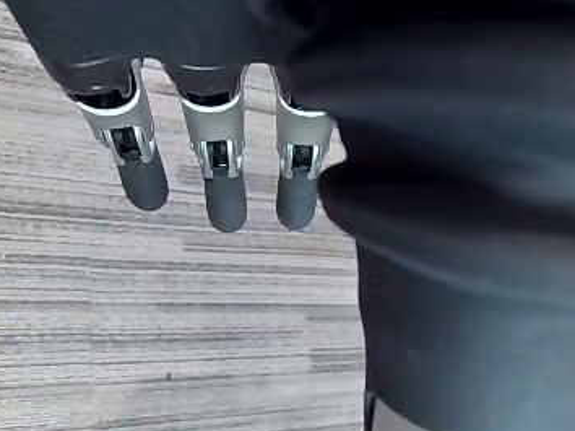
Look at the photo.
1. As seen in the photo, which lies farther from the camera: the point at [237, 322] or the point at [137, 13]?
the point at [237, 322]
2. How far does the point at [127, 370] lie from the point of view of this shot?
roughly 55.5cm
3. In this picture, how far from the camera is the point at [142, 290]?
roughly 58.3cm
4. Please report the distance between the lens and the point at [306, 195].
roughly 17.4cm
5. From the camera, how far is the point at [86, 387]?
roughly 53.6cm
6. Check whether the distance from the camera to the point at [366, 226] exceeds 10cm. True or false?
false
